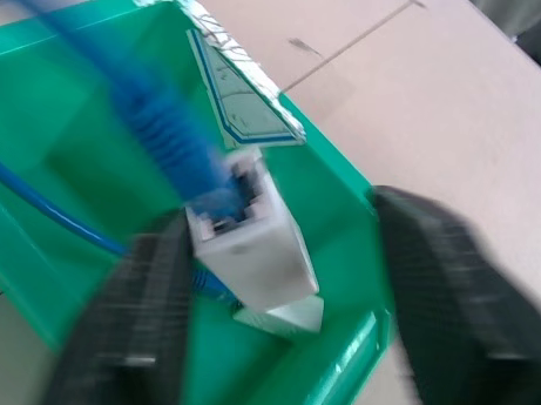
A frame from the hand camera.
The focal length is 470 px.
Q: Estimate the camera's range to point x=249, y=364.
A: Looks like 20.4 centimeters.
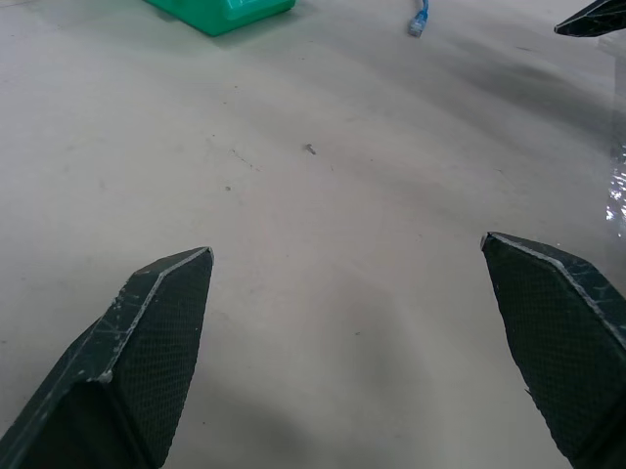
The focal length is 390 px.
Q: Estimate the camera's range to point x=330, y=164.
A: Looks like 19.5 centimeters.
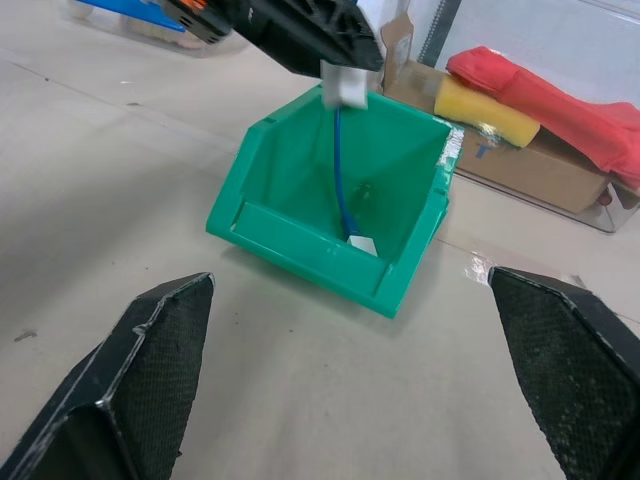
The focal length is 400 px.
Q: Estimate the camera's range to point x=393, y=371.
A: Looks like 21.5 centimeters.
